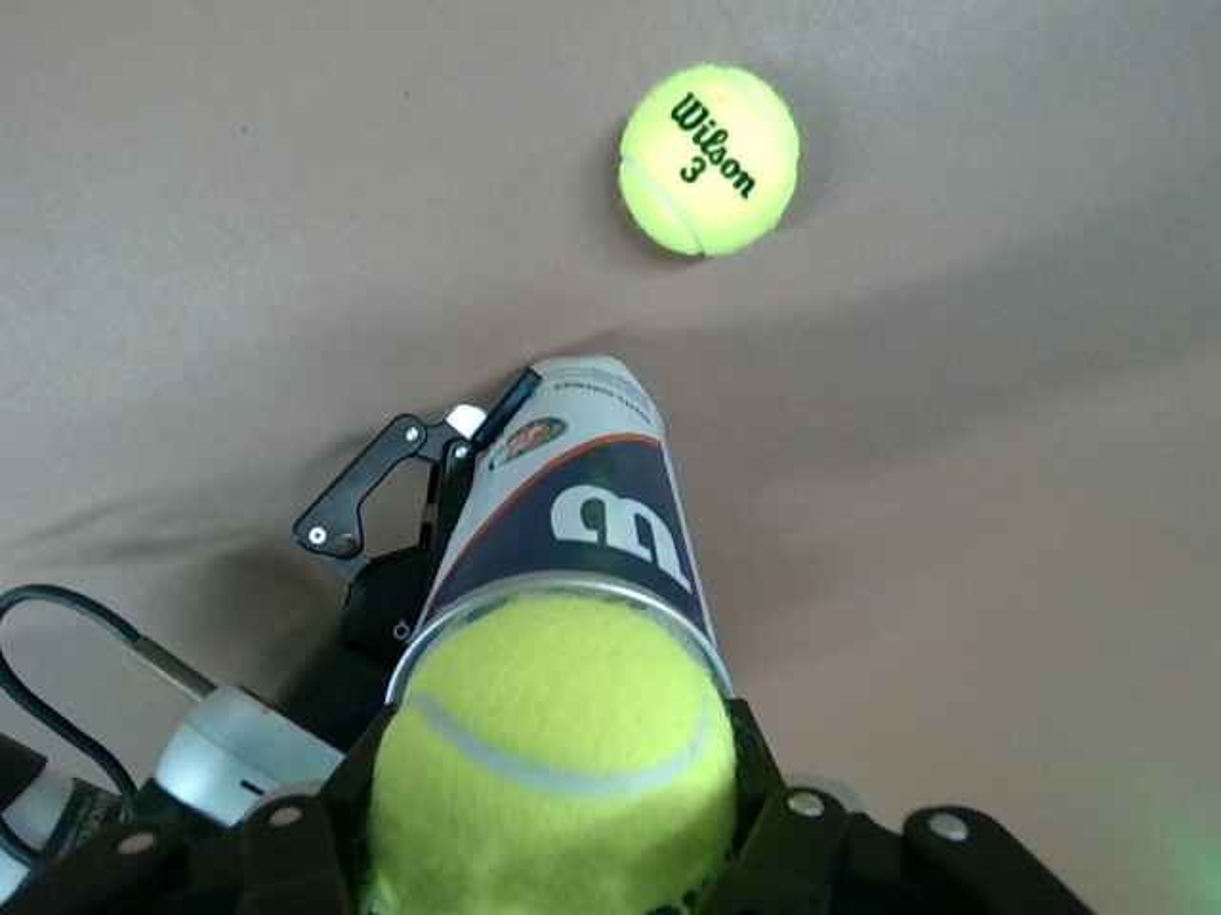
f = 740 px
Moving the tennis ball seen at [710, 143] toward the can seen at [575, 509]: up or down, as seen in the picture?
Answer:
down
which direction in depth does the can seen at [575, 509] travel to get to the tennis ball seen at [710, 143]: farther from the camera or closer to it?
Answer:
farther
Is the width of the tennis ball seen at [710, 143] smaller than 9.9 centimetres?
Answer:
yes
